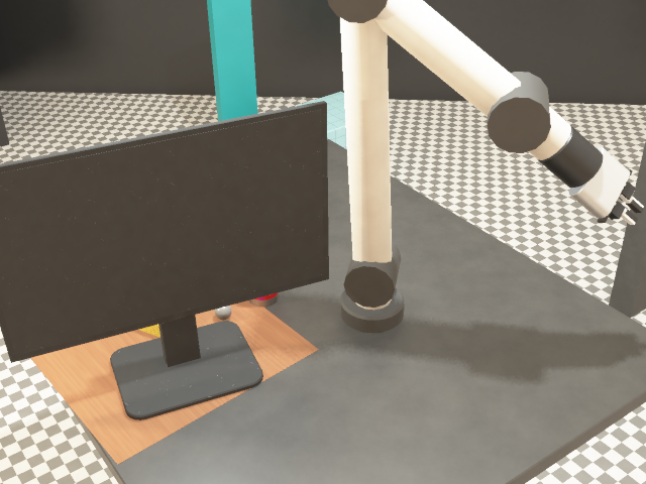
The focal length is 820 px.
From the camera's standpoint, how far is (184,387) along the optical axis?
4.169 ft

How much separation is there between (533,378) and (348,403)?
294 millimetres

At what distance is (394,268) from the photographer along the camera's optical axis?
135.3cm

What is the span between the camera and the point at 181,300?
124.0 cm

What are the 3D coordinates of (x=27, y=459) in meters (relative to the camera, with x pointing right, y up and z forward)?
(-0.776, -0.572, 2.135)

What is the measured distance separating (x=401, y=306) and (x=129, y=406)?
47.6 cm

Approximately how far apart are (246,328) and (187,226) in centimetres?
29.2

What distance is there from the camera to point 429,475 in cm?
113.7

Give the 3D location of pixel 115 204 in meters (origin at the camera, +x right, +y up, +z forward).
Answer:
(-0.283, 0.052, 1.113)

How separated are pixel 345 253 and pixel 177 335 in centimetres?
42.8

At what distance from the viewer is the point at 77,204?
1.09 meters

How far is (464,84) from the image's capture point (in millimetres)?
1125

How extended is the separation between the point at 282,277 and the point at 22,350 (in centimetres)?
40.1

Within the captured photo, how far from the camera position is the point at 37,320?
3.797ft

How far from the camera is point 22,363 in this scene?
2.45m

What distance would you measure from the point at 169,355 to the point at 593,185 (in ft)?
2.26

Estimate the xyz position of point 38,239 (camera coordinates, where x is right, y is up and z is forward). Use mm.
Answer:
(-382, 3, 1094)

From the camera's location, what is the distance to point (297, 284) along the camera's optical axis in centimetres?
131.6
